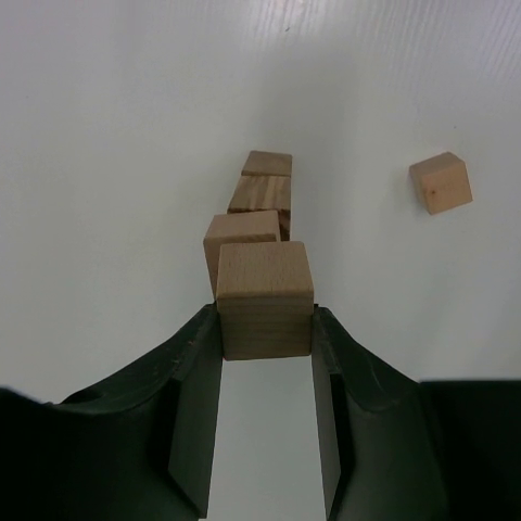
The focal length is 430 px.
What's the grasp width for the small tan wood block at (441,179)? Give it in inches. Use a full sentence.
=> A grasp on the small tan wood block at (441,179) requires a jaw opening of about 1.3 in.
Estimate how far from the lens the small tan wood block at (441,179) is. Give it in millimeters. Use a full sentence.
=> The small tan wood block at (441,179) has a depth from the camera of 278 mm.
